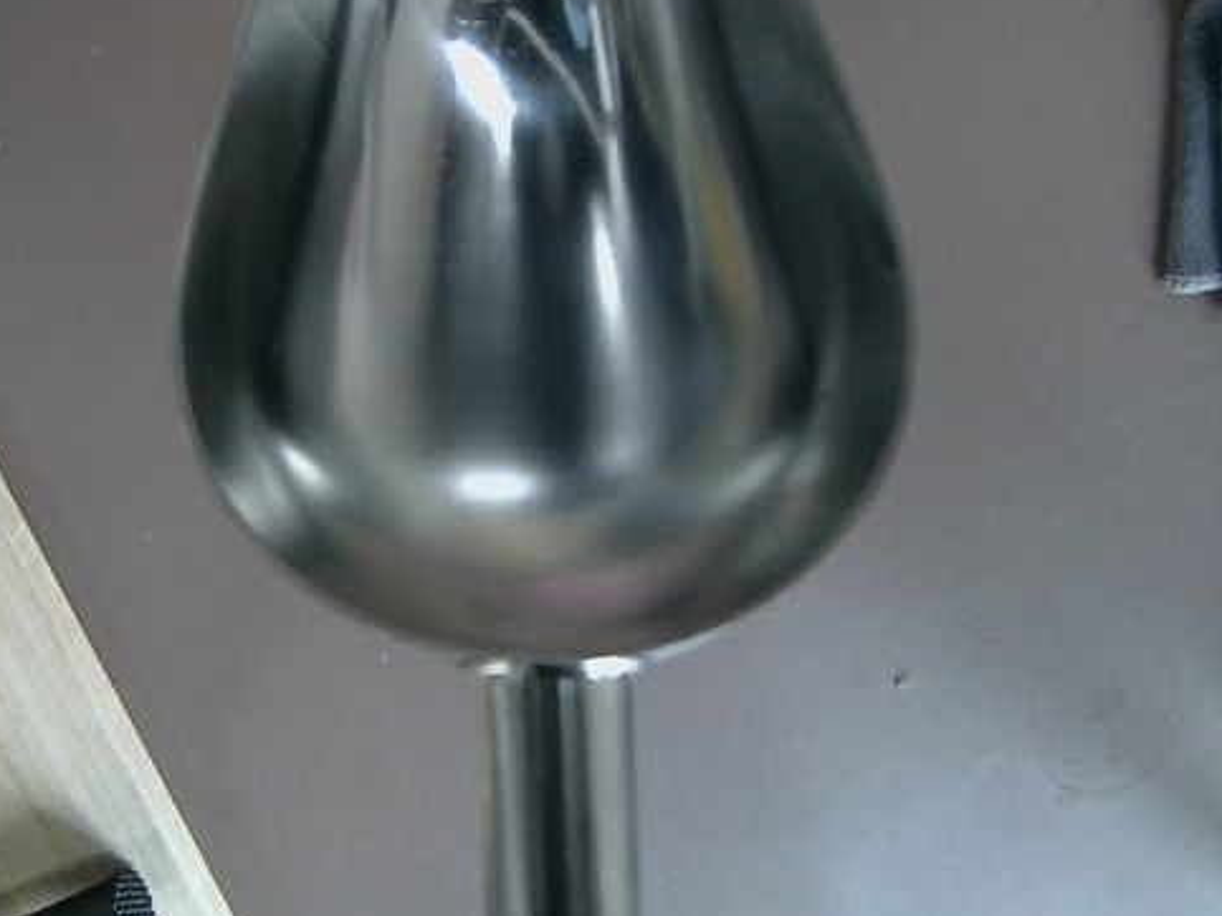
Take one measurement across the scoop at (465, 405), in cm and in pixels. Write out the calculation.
True span ≈ 8.4 cm
Opposite edges: (187, 412), (903, 394)
Span in the image = √((903 − 187)² + (412 − 394)²) = 716 px
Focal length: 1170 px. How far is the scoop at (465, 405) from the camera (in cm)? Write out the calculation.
Depth = focal length × true span ÷ span in the image = 1170 × 8.4 ÷ 716 = 13.7 cm
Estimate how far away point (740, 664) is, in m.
0.432
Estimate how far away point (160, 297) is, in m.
0.368
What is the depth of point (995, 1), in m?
0.360
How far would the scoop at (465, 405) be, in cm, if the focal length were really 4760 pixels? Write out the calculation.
Depth = focal length × true span ÷ span in the image = 4760 × 8.4 ÷ 716 = 55.8 cm
